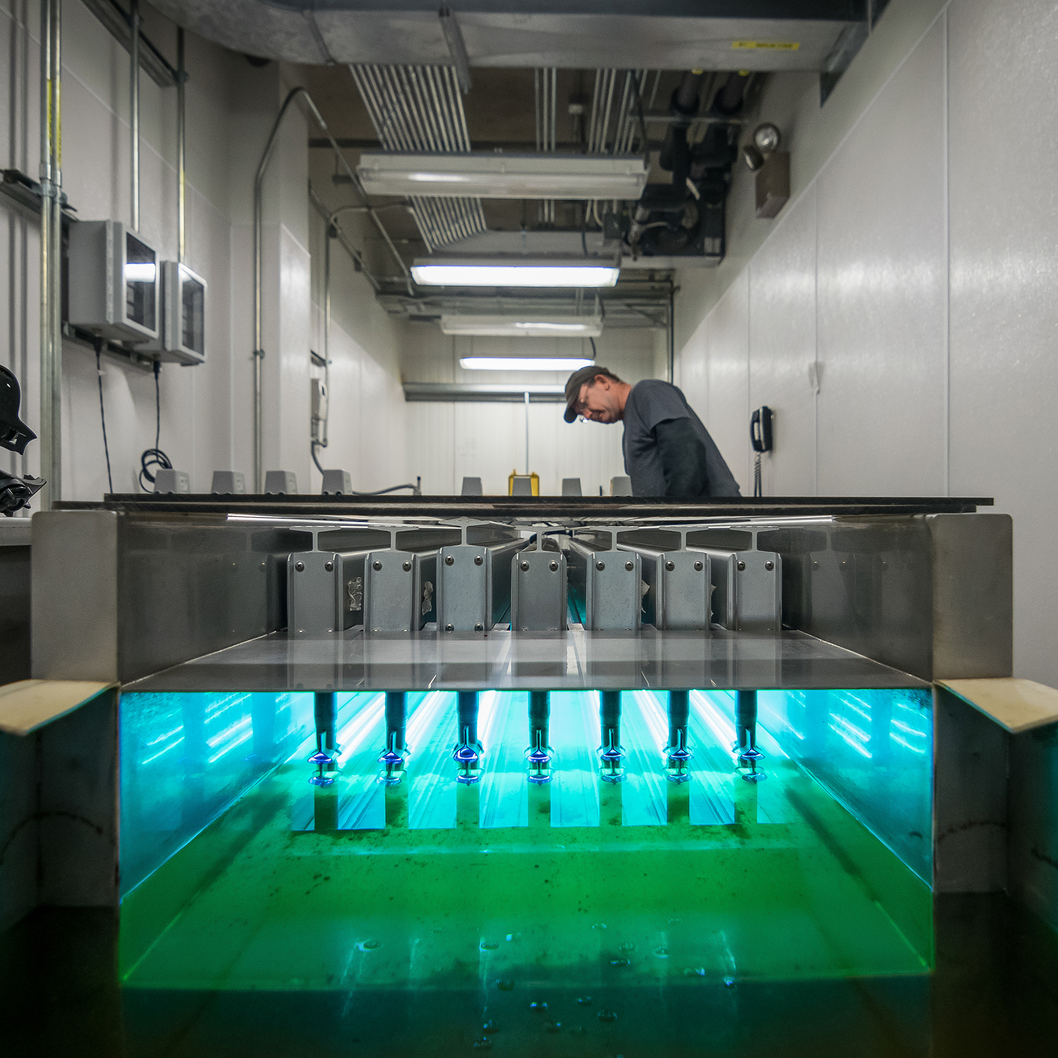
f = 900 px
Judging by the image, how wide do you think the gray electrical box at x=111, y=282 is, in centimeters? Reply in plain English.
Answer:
To fit around the gray electrical box at x=111, y=282, the fingers should spread 27.4 cm.
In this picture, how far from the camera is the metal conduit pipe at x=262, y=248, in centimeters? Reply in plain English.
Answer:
The metal conduit pipe at x=262, y=248 has a depth from the camera of 362.9 cm.
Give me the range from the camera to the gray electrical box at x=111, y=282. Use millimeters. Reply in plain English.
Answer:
Looking through the camera, the gray electrical box at x=111, y=282 is about 2500 mm away.
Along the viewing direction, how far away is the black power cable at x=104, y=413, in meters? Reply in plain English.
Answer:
The black power cable at x=104, y=413 is at a depth of 2.754 m.
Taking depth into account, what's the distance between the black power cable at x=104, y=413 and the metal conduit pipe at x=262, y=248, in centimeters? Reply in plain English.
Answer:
The metal conduit pipe at x=262, y=248 lies at a distance from the black power cable at x=104, y=413 of about 120.6 cm.
